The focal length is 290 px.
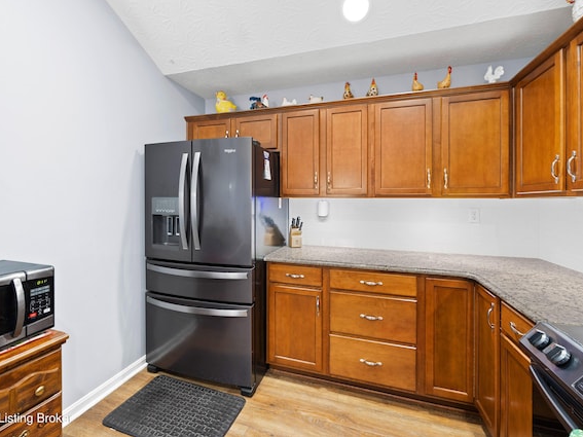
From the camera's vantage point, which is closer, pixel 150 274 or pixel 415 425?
pixel 415 425

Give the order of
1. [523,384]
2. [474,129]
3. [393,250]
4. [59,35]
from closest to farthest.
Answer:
1. [523,384]
2. [59,35]
3. [474,129]
4. [393,250]

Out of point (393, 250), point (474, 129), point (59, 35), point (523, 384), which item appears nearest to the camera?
point (523, 384)

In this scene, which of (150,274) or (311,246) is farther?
(311,246)

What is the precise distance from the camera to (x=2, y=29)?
4.67 ft

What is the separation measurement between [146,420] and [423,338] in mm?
1818

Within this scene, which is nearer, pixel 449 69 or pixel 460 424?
pixel 460 424

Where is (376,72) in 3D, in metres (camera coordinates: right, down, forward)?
(0.72, -1.24, 2.47)

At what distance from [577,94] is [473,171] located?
2.51 feet

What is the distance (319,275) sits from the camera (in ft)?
6.92

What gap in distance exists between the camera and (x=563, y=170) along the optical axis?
1494mm

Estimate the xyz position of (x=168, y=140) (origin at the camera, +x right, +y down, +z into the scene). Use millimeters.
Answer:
(-1111, -702, 2575)

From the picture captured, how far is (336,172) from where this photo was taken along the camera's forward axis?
7.83 feet

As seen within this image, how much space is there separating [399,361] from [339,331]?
0.42 m

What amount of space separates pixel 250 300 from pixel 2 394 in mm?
1257

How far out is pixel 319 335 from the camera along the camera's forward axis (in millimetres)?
2120

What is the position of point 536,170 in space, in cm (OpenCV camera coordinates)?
(146, -29, 176)

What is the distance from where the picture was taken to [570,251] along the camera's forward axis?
1.89m

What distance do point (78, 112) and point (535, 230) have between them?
3.31m

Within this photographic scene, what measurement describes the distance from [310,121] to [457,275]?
62.2 inches

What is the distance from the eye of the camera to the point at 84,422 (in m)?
1.76

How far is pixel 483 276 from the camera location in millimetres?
1725

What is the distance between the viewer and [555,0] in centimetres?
165
